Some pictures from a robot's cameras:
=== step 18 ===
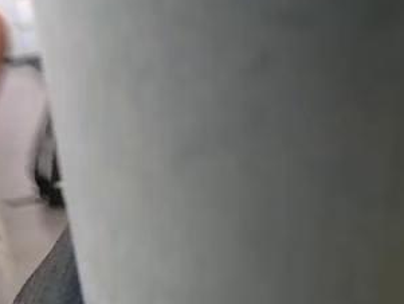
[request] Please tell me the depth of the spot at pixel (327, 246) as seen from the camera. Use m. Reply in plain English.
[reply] The camera sees the spot at pixel (327, 246) at a depth of 0.050 m.
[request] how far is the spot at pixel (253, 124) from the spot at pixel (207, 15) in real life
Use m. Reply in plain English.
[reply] The spot at pixel (207, 15) and the spot at pixel (253, 124) are 0.010 m apart.
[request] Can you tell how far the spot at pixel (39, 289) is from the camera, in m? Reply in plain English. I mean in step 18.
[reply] The camera's distance to the spot at pixel (39, 289) comes out to 0.068 m.
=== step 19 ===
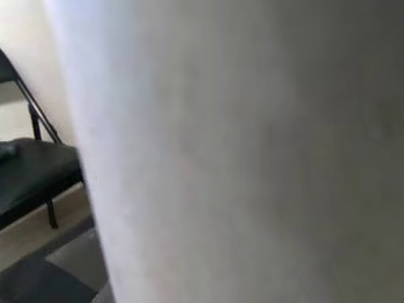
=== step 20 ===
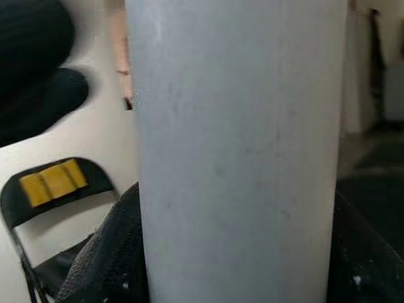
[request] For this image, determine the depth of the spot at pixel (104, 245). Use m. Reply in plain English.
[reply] The depth of the spot at pixel (104, 245) is 0.063 m.
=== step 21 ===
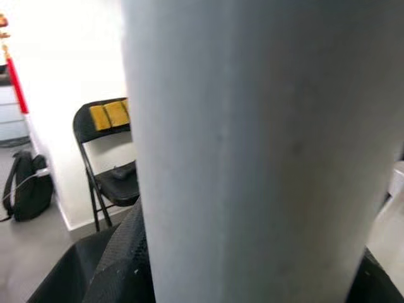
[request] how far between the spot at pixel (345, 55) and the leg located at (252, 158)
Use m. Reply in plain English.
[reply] The spot at pixel (345, 55) and the leg located at (252, 158) are 0.025 m apart.
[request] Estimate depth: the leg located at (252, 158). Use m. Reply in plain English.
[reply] The distance from the camera to the leg located at (252, 158) is 0.050 m.
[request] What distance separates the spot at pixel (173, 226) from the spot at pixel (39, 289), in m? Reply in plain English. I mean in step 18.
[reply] The spot at pixel (173, 226) and the spot at pixel (39, 289) sit about 0.026 m from each other.
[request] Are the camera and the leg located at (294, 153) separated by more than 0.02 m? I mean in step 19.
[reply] Yes
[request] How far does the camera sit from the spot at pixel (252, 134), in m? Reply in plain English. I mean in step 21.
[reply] Seen from the camera, the spot at pixel (252, 134) lies at a depth of 0.049 m.
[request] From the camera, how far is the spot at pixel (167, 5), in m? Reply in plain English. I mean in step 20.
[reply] From where the picture was taken, the spot at pixel (167, 5) is about 0.051 m away.
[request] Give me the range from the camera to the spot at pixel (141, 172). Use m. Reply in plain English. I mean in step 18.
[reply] The camera is separated from the spot at pixel (141, 172) by 0.051 m.
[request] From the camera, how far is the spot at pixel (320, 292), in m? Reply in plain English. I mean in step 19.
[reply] Looking through the camera, the spot at pixel (320, 292) is about 0.054 m away.
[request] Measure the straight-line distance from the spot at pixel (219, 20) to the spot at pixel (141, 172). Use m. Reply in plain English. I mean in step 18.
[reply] The direct distance between the spot at pixel (219, 20) and the spot at pixel (141, 172) works out to 0.017 m.
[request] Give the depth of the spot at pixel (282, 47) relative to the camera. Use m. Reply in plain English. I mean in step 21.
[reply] The estimated depth of the spot at pixel (282, 47) from the camera is 0.045 m.
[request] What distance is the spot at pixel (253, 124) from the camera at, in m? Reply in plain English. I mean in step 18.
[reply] The spot at pixel (253, 124) appears at a camera distance of 0.046 m.
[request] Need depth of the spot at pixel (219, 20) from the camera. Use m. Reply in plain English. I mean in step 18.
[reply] The spot at pixel (219, 20) sits 0.043 m from the camera.
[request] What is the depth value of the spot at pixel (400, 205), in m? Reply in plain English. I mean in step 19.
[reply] The depth of the spot at pixel (400, 205) is 0.049 m.
